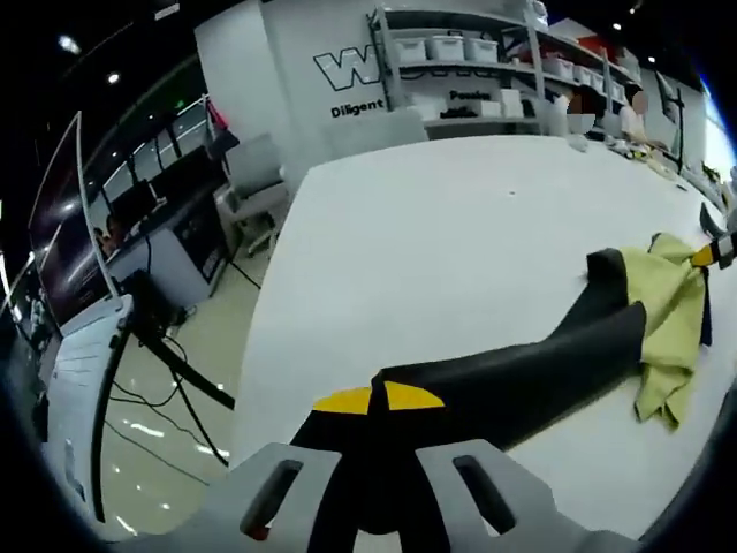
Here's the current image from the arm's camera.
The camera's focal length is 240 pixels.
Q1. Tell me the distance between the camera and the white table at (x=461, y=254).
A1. 31.4 cm

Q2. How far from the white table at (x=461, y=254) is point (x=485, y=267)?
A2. 4.2 cm

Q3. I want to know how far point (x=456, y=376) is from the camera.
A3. 11.9 cm

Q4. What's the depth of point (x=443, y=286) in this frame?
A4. 27.7 cm

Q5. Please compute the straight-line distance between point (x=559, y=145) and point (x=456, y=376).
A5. 113.1 cm

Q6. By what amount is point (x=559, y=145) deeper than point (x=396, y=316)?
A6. 44.5 cm

